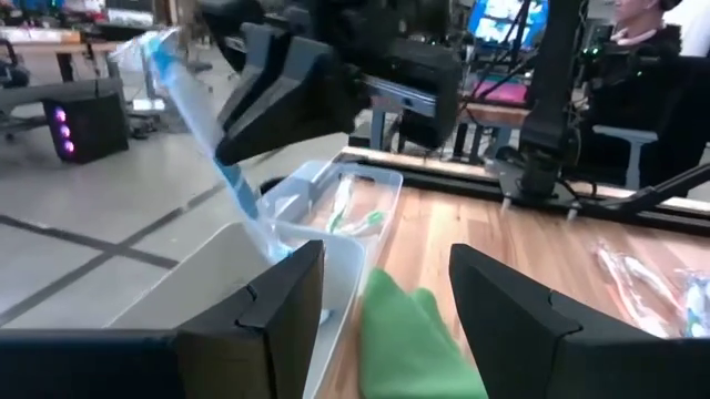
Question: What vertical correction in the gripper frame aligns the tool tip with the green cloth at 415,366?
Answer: 175 mm down

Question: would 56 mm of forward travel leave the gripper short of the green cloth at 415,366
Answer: yes

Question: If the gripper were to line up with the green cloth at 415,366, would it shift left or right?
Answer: right

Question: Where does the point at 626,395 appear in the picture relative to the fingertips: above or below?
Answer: below

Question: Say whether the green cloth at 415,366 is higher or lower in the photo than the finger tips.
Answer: lower

